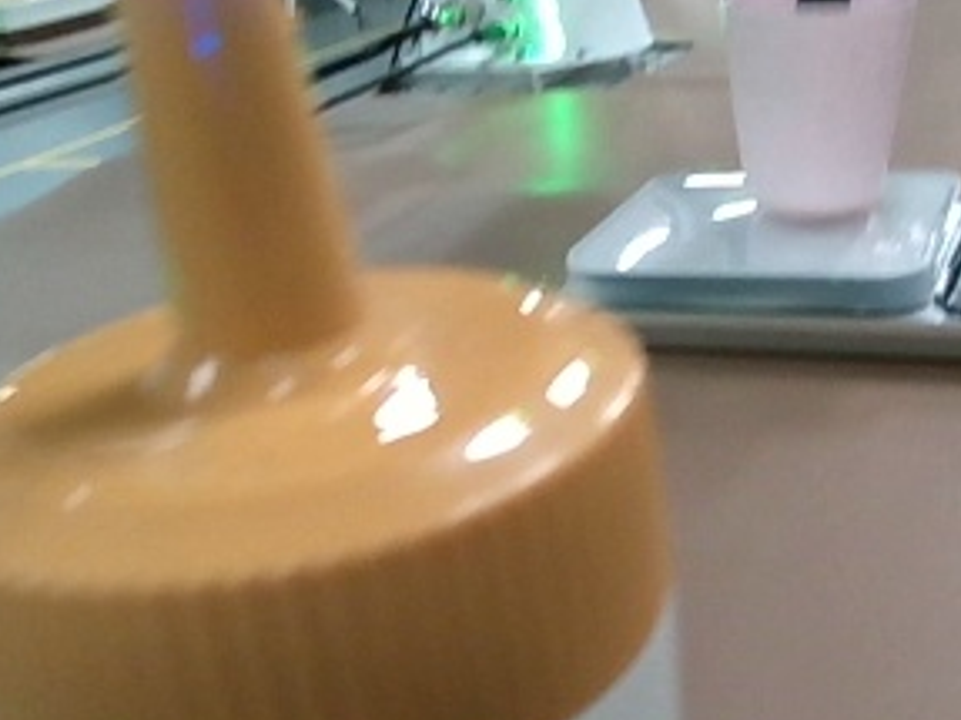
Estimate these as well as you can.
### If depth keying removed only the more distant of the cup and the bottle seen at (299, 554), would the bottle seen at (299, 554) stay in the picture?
yes

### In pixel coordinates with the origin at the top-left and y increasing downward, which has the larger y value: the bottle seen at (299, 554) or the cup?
the bottle

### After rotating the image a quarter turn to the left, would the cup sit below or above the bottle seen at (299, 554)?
above

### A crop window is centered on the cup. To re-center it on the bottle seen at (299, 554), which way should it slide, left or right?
left

